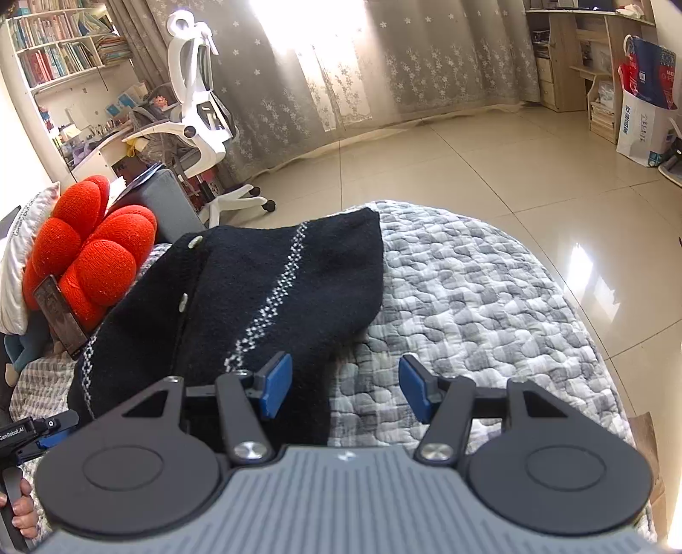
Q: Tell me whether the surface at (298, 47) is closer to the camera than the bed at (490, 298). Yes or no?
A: No.
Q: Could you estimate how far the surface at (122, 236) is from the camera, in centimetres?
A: 51.9cm.
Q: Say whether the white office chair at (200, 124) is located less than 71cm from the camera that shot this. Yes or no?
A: No.
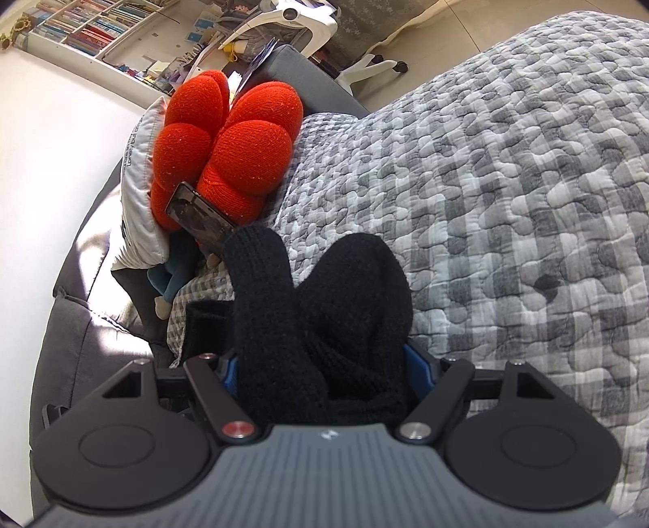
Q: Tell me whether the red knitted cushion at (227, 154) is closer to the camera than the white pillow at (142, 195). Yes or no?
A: Yes.
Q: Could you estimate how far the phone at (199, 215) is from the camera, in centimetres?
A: 45.4cm.
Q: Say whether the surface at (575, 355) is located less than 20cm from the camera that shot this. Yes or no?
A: Yes.
